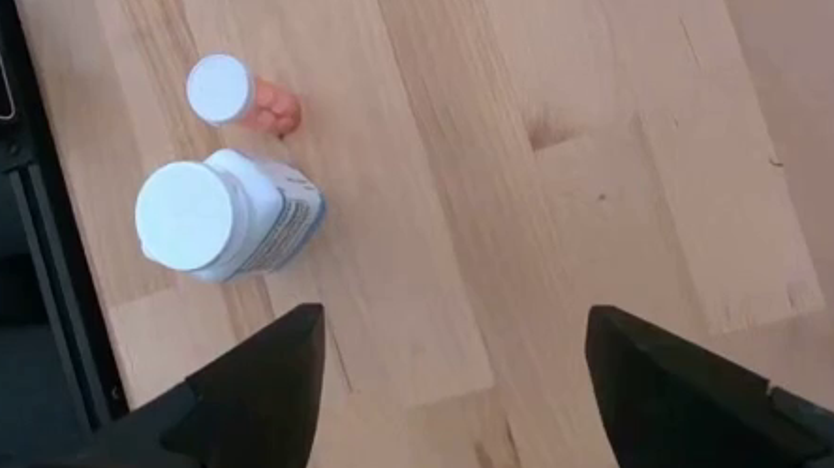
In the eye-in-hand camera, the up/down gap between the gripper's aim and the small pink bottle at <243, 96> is 22mm up.
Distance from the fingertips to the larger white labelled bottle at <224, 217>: 129mm.
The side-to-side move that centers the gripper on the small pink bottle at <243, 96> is 74mm to the left.
